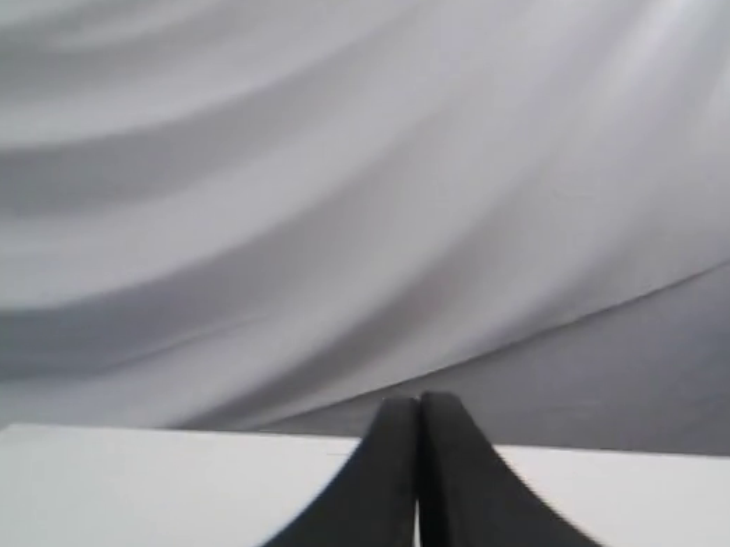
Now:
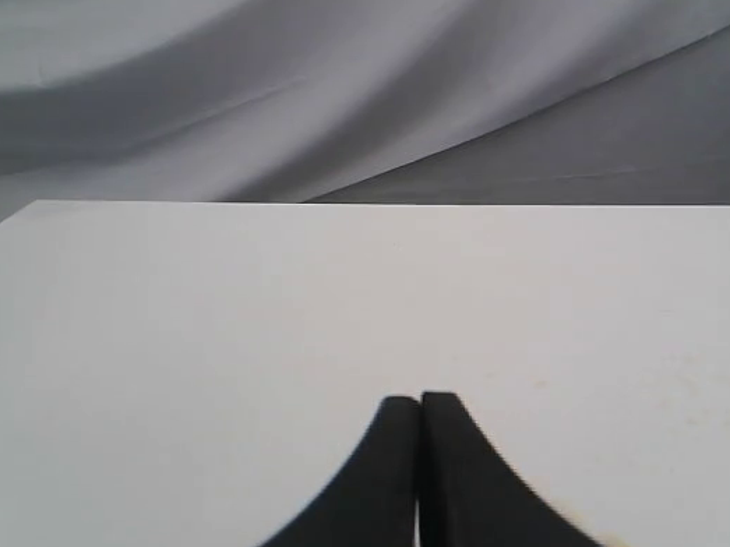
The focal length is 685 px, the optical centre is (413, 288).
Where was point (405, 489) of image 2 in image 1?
on the gripper
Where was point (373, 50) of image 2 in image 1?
[356, 285]
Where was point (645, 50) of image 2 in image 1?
[604, 298]
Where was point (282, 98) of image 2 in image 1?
[268, 322]
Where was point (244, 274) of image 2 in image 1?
[214, 514]
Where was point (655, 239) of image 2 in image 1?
[619, 491]
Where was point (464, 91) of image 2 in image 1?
[439, 324]
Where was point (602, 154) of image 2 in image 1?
[569, 387]
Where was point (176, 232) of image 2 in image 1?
[150, 463]
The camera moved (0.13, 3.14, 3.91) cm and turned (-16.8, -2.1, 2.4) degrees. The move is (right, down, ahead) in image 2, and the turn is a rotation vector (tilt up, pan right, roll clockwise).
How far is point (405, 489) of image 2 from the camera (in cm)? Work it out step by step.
Same point in image 1: it moves with the camera, so can't triangulate
Depth ≈ 8.3 cm
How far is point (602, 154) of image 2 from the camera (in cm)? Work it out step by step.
Same point in image 1: (569, 387)
Lens distortion: small
Corrected for the turn = (569, 387) rotated by (16.8, 2.1, -2.4) degrees = (596, 177)
Disparity in y = 177 - 154 = 23 px
Pixels from centre = 177 - 288 = -111 px
Depth = (focal length * move down - pixels from centre * move ahead) / disparity = (685 * 3.14 - (-111) * 3.91) / 23 = (2150.9 - (-434.01)) / 23 = 2584.91 / 23 = 112.4 cm
